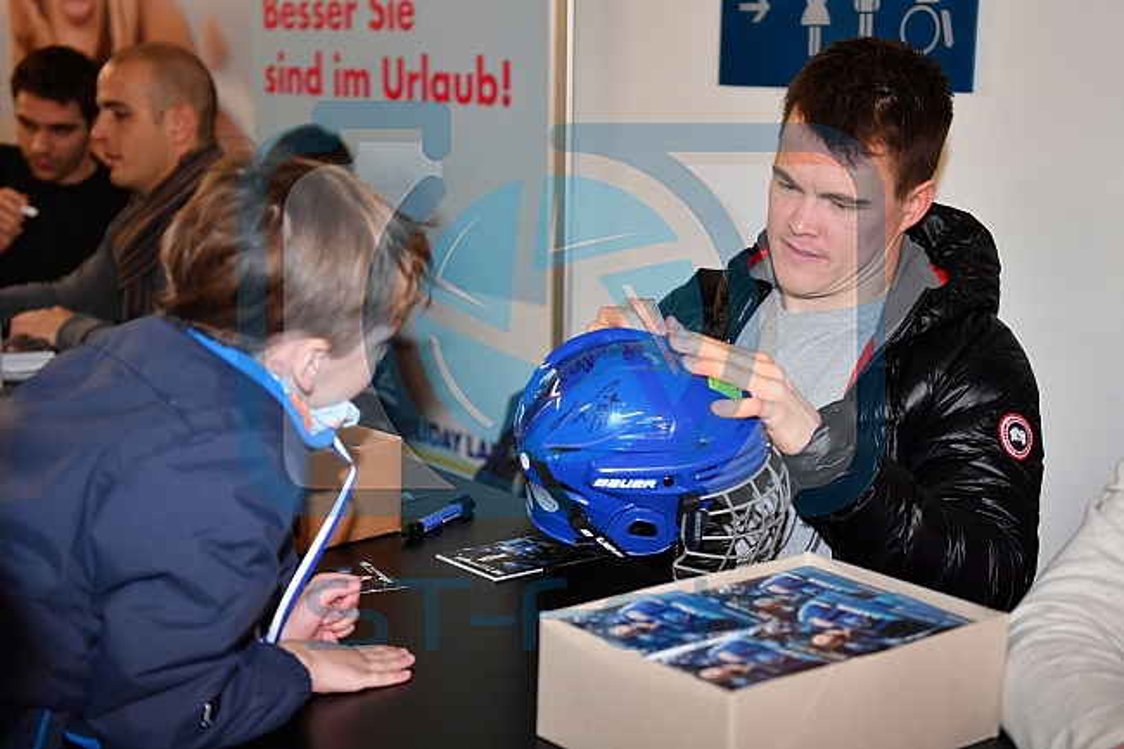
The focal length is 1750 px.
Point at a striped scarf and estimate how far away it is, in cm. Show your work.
Pixel: (151, 229)
Edges: (121, 320), (211, 140)
Apparent span = √((211 - 121)² + (320 - 140)²) = 201 px
True span ≈ 34.8 cm
Distance from the camera = focal length · true span / apparent span = 1750 · 34.8 / 201 = 303.0 cm
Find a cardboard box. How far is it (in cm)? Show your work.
Pixel: (365, 493)
Edges: (303, 552), (395, 435)
Apparent span = √((395 - 303)² + (552 - 435)²) = 149 px
True span ≈ 18.2 cm
Distance from the camera = focal length · true span / apparent span = 1750 · 18.2 / 149 = 213.8 cm
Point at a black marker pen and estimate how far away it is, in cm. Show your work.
Pixel: (440, 518)
Edges: (402, 535), (474, 500)
Apparent span = √((474 - 402)² + (535 - 500)²) = 80 px
True span ≈ 10.0 cm
Distance from the camera = focal length · true span / apparent span = 1750 · 10.0 / 80 = 218.8 cm
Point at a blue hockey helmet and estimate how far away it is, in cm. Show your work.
Pixel: (645, 457)
Edges: (528, 384), (780, 537)
Apparent span = √((780 - 528)² + (537 - 384)²) = 295 px
True span ≈ 29.8 cm
Distance from the camera = focal length · true span / apparent span = 1750 · 29.8 / 295 = 176.8 cm
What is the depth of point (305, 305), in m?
1.647
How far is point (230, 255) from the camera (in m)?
1.643
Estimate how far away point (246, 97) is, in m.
3.066
